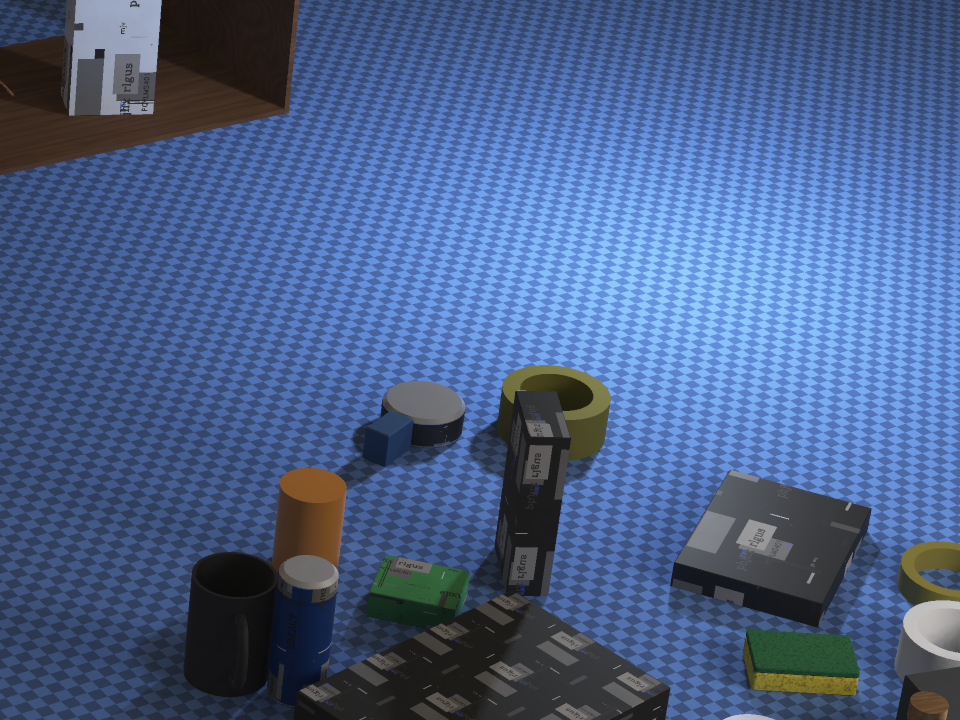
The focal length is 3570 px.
Query: Tell me the distance from the viewpoint to the box near x=532, y=492. Roughly is fine.
Result: roughly 3.3 m
Query: What's the camera depth reading for the can near x=427, y=412? Roughly is fine.
Result: roughly 3.6 m
Query: What is the distance between the camera and the mug near x=230, y=624? Roughly is fine.
Result: roughly 3.2 m
Query: Work out how far the point at x=928, y=174 is from the camera's viewpoint. Roughly is fine.
Result: roughly 4.3 m
